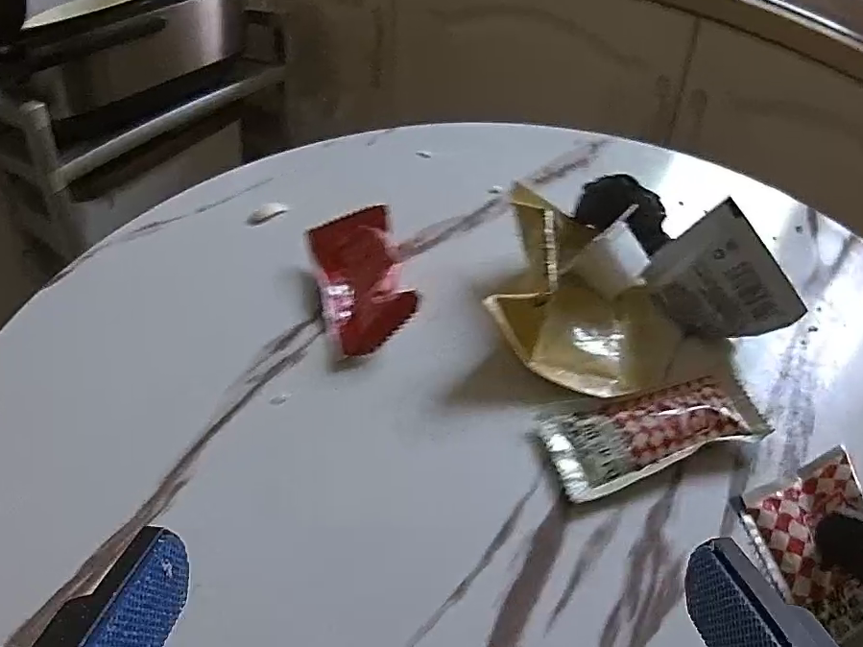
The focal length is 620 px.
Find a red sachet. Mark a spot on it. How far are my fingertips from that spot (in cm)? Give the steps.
Where the fingertips would meet: pixel (432, 529), depth: about 13.1 cm
Red sachet: pixel (360, 294), depth: about 25.9 cm
Ahead = object depth - fingertip depth = 25.9 - 13.1 = 12.8 cm
Right of the fingertips: about -3.0 cm
Down from the fingertips: about -6.6 cm
Straight-line distance = sqrt(ahead^2 + right^2 + down^2) = sqrt(12.8^2 + (-3.0)^2 + (-6.6)^2) = 14.7 cm
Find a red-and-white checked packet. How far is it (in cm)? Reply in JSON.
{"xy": [643, 443], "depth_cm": 21.6}
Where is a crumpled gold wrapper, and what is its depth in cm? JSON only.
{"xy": [576, 323], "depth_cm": 25.7}
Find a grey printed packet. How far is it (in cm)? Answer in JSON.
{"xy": [730, 279], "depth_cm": 23.6}
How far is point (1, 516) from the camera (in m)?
0.182
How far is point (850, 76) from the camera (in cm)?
49.3
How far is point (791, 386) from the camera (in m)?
0.248
